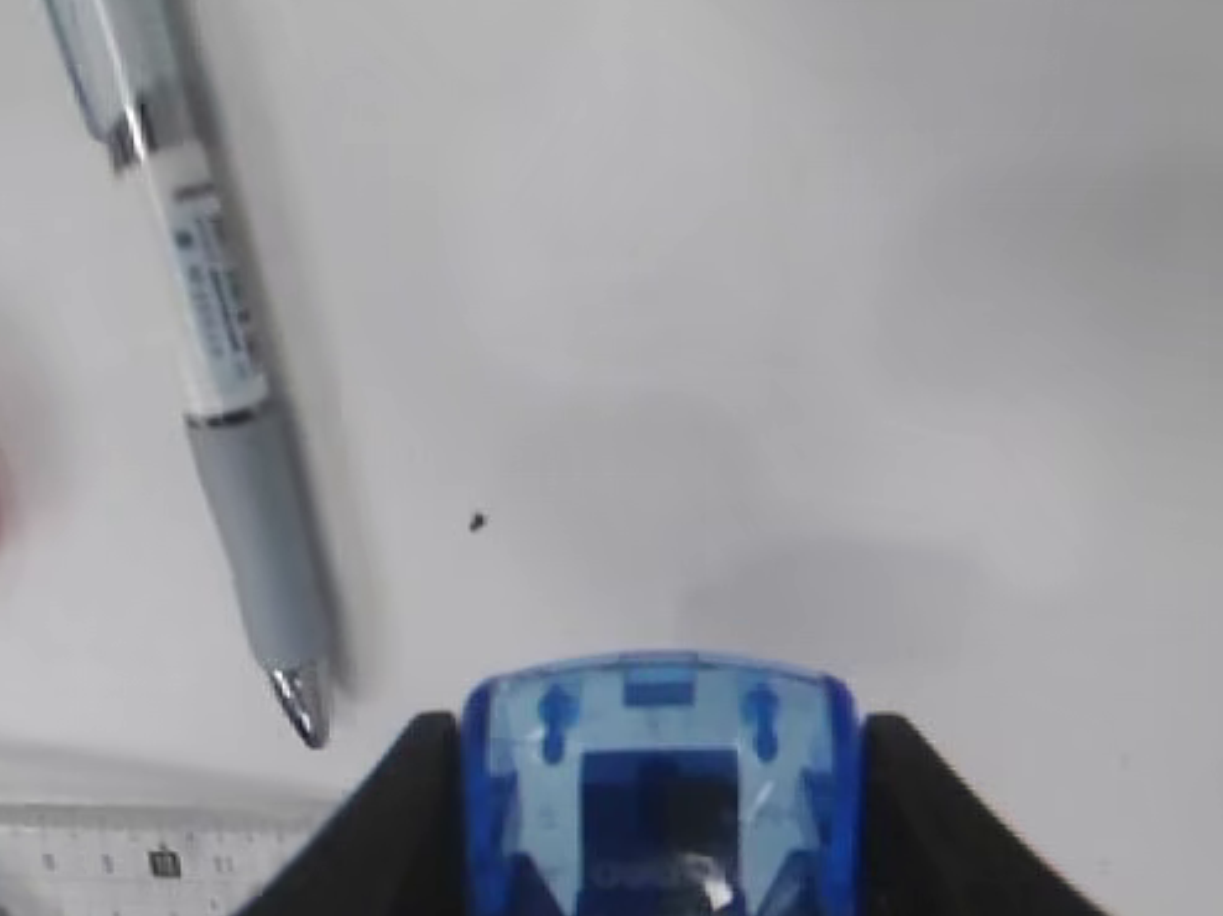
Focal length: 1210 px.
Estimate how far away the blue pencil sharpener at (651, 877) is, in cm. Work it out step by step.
True span ≈ 3.3 cm
Edge pixels: (469, 877), (857, 877)
Span in the image = 857 - 469 = 388 px
Distance = focal length * true span / span in the image = 1210 * 3.3 / 388 = 10.3 cm
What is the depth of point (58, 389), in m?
0.177
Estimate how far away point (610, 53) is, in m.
0.146
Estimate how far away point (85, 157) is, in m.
0.161
